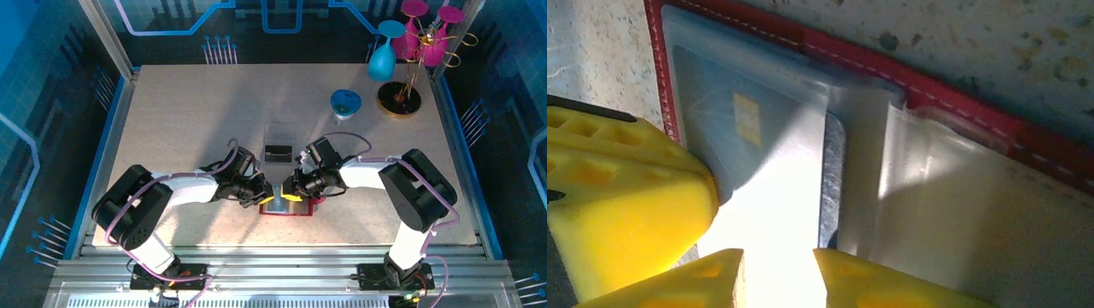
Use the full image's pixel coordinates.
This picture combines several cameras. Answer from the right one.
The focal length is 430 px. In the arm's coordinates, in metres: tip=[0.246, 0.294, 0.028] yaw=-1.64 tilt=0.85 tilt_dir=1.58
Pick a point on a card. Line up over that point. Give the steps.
Card: pixel (748, 115)
Spot straight below the gripper: (798, 253)
Offset right in the image ≈ -0.016 m
Offset up in the image ≈ 0.029 m
Image right, in the arm's axes = (cos(yaw), sin(yaw)) = (cos(-1.64), sin(-1.64)) = (-0.069, -0.998)
Image up, in the arm's axes = (-sin(yaw), cos(yaw)) = (0.998, -0.069)
Move = offset right × image right + offset up × image up = -0.016 × (-0.069, -0.998) + 0.029 × (0.998, -0.069) = (0.030, 0.014) m
Target = tip + move = (0.246, 0.294) + (0.030, 0.014) = (0.276, 0.308) m
Distance to move = √(0.030² + 0.014²) = 0.033 m
Lined up before the move (within 0.02 m)? 0.033 ≥ 0.02, so no
